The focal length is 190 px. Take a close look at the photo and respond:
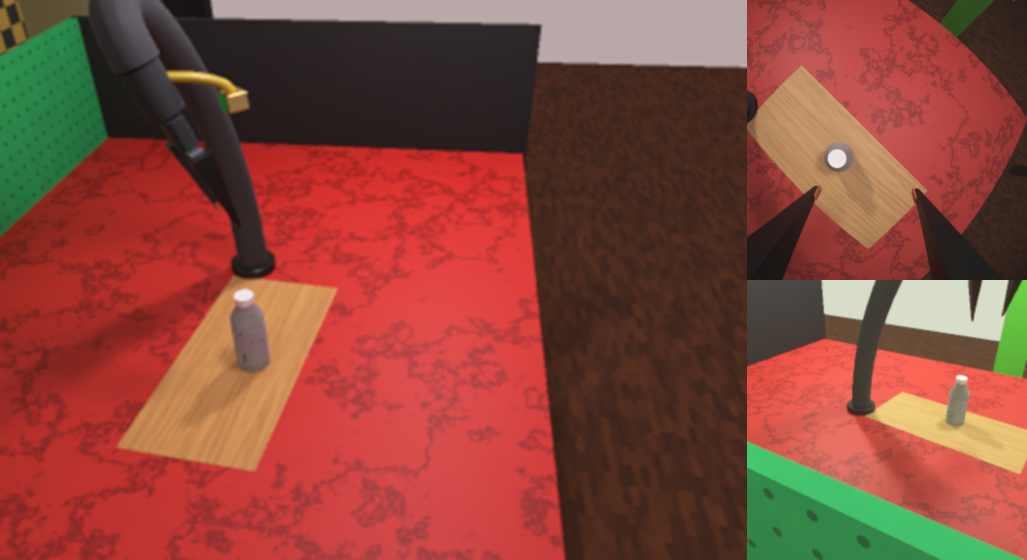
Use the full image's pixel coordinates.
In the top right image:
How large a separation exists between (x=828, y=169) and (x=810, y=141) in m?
0.08

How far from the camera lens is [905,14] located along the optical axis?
486 mm

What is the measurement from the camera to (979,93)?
520mm

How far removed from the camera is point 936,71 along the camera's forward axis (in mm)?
494

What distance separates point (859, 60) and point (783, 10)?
303mm

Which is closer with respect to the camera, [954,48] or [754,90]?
[754,90]

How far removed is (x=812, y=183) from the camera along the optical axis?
42.3 centimetres

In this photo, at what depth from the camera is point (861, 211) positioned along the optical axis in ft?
1.45

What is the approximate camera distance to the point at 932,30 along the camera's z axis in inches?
19.68

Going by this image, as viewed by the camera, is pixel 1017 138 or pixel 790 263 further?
pixel 1017 138

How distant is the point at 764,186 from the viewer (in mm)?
399

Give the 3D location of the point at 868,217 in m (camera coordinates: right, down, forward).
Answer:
(-0.045, 0.193, 0.446)

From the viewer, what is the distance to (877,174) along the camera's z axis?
454mm

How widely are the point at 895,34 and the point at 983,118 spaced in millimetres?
353

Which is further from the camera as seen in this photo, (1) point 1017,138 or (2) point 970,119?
(1) point 1017,138

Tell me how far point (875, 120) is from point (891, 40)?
0.23 meters

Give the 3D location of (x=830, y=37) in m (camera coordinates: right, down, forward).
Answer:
(-0.147, -0.277, 0.443)

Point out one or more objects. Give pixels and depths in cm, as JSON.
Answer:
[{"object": "bottle", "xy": [839, 156], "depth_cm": 30.0}]
